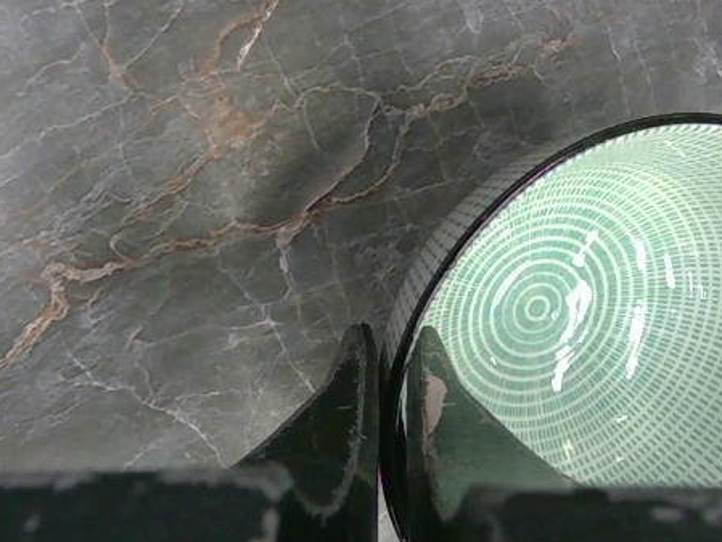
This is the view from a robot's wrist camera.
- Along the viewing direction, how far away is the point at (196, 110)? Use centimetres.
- 14.7cm
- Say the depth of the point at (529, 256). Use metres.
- 0.165m
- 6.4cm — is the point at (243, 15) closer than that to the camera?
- No
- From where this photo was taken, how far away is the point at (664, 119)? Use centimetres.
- 11.5cm
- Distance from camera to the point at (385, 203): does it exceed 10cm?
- Yes
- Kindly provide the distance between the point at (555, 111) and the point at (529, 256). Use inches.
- 1.7in
